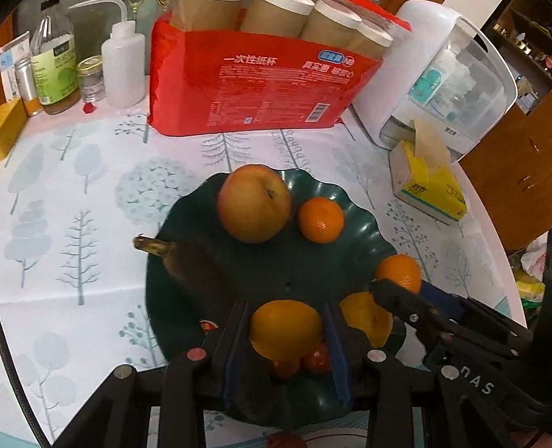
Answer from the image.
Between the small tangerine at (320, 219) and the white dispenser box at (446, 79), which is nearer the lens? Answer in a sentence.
When the white dispenser box at (446, 79) and the small tangerine at (320, 219) are compared by distance to the camera, the closer is the small tangerine.

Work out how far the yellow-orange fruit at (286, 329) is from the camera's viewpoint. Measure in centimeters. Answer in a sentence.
In camera coordinates, the yellow-orange fruit at (286, 329) has a depth of 9.9 cm.

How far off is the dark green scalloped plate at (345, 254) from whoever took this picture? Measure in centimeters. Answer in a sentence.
The depth of the dark green scalloped plate at (345, 254) is 25.3 cm.

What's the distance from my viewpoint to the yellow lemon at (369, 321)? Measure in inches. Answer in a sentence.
The camera sees the yellow lemon at (369, 321) at a depth of 6.7 in.

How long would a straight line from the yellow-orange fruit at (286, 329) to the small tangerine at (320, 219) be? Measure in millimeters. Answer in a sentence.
Going straight from the yellow-orange fruit at (286, 329) to the small tangerine at (320, 219) covers 143 mm.

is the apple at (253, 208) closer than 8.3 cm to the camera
no

